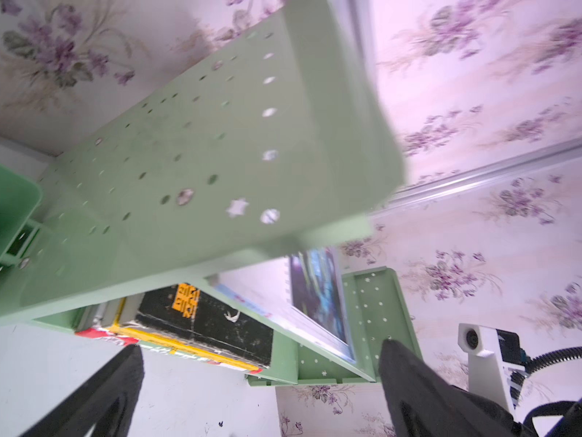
1. camera distance: the spot at <110, 138> less than the spot at <327, 46>? True or false?
false
2. Let me know the depth of the spot at <125, 21>. Tell me briefly.
Estimated at 8.7 in.
3. Of the two, the spot at <8, 287> and the spot at <305, 147>, which one is farther back? Answer in a sentence.
The spot at <8, 287> is deeper.
4. What's the camera depth reading for the spot at <541, 45>? Tell me briefly.
15.2 in.
5. the depth at the spot at <296, 199>? Tell me briefly.
Depth: 3.3 in.
